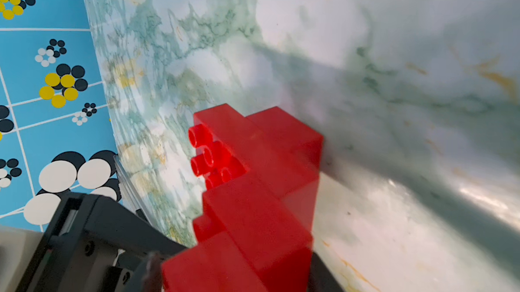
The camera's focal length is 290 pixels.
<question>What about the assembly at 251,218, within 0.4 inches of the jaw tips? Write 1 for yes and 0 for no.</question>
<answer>0</answer>
